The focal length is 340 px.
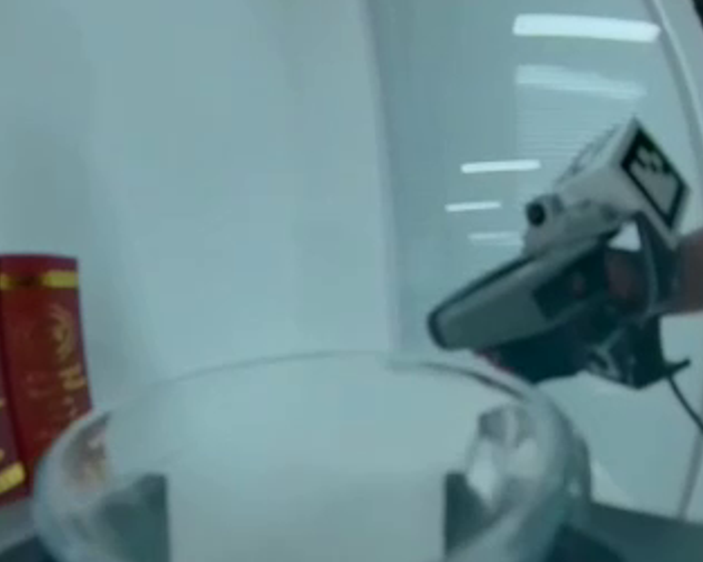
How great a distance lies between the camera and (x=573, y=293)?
0.557 ft

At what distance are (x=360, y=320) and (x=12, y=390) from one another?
0.883 meters

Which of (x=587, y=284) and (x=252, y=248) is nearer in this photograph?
(x=587, y=284)

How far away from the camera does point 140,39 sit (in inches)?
15.61

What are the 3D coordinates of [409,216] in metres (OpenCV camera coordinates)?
(0.168, -0.184, 0.973)

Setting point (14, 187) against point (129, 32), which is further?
point (129, 32)

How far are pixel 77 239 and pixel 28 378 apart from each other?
253 millimetres

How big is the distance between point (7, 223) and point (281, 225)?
683 millimetres

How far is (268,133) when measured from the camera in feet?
2.739

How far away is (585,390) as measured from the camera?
0.880 meters

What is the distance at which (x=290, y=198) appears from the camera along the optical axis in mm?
973

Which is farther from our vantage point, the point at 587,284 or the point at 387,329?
the point at 387,329

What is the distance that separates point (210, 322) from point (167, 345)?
0.112m

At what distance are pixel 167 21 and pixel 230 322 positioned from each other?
0.556 metres

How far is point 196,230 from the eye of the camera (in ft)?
1.738

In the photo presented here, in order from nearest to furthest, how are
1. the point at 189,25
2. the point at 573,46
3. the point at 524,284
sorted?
the point at 524,284 < the point at 189,25 < the point at 573,46

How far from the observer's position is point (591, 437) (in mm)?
866

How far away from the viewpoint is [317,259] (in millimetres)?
991

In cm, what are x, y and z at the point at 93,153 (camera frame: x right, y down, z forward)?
(-30.4, -16.1, 32.9)

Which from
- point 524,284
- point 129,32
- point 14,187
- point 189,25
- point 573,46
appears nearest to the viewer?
point 524,284

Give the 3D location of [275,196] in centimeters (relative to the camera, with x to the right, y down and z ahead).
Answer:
(-19.5, -22.2, 85.7)

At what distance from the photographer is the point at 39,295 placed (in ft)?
0.440

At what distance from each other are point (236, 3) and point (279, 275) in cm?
70.3
